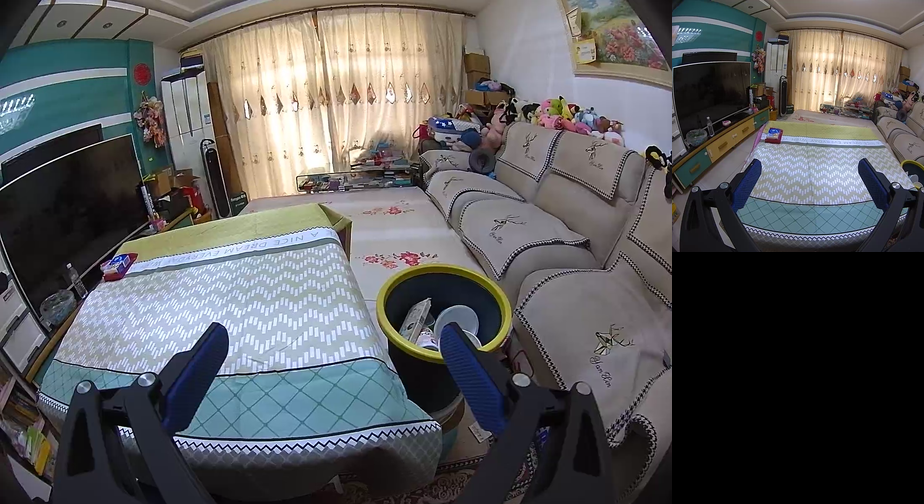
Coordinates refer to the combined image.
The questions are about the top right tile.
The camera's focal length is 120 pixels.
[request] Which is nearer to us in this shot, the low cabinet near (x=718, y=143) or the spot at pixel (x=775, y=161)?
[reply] That's the spot at pixel (x=775, y=161).
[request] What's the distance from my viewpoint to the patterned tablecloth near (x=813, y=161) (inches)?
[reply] The patterned tablecloth near (x=813, y=161) sits about 16 in away.
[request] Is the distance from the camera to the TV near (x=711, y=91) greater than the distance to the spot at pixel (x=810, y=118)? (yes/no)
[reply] No.
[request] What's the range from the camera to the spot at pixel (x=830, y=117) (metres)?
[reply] Maybe 2.44 m.
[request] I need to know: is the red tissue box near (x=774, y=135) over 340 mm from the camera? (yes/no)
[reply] Yes.
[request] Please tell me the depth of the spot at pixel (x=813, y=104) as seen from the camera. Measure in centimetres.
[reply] Close to 305 cm.
